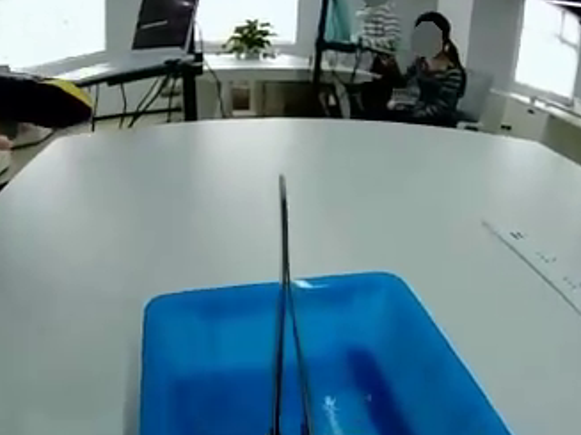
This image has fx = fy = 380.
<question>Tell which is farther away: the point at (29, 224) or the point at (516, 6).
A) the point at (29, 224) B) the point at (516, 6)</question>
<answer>B)</answer>
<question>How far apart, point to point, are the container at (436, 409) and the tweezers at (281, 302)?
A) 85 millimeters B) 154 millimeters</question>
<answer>A)</answer>
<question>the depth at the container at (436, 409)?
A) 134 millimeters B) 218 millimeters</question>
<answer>A)</answer>
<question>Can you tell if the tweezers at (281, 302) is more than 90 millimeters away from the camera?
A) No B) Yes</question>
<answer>B)</answer>
